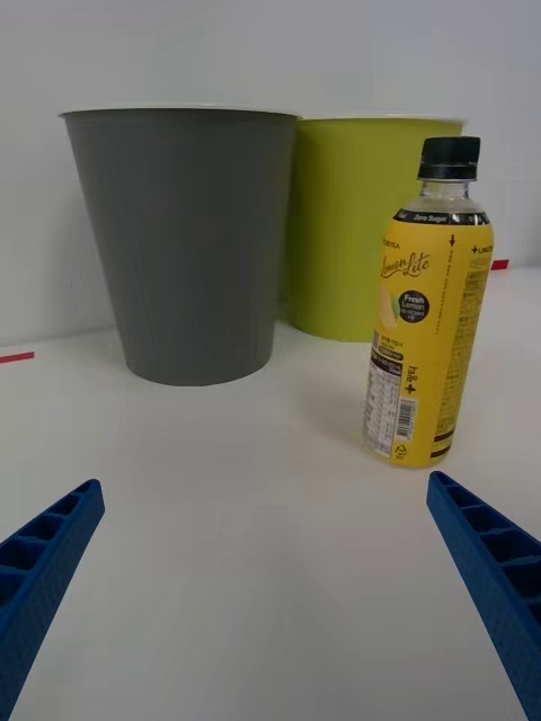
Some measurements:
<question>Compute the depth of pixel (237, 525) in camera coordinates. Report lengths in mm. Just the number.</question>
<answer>258</answer>
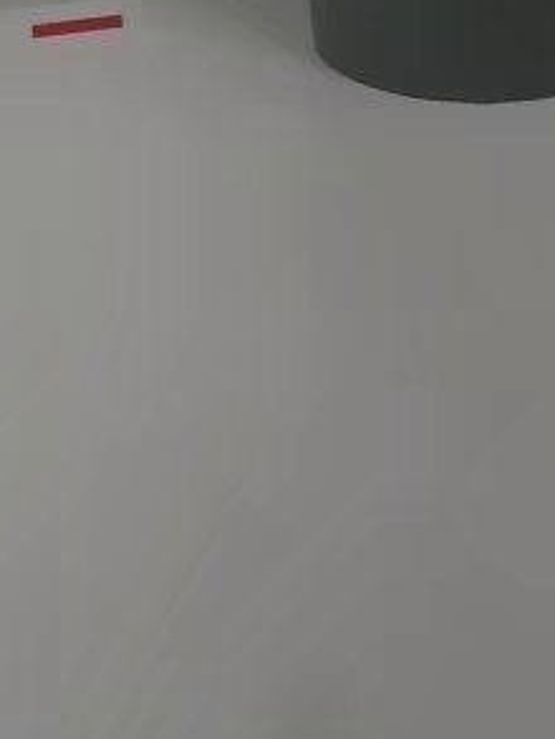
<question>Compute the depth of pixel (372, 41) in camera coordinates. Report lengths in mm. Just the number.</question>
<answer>429</answer>
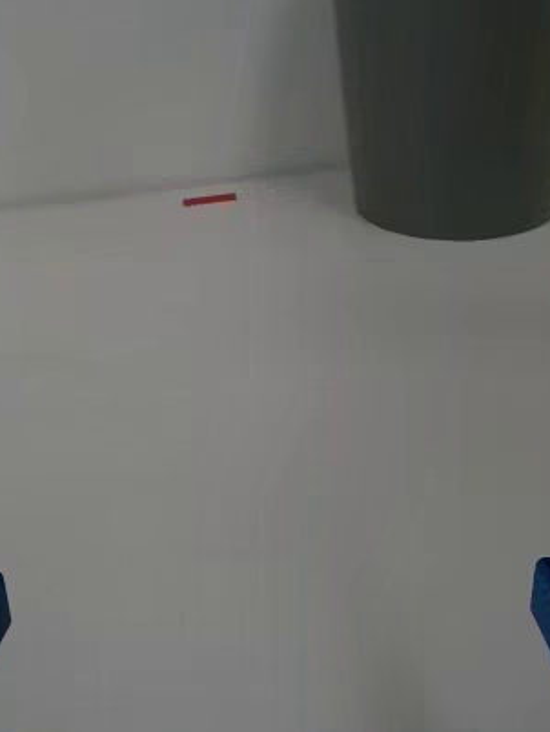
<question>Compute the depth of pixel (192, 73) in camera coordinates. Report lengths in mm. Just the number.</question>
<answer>597</answer>
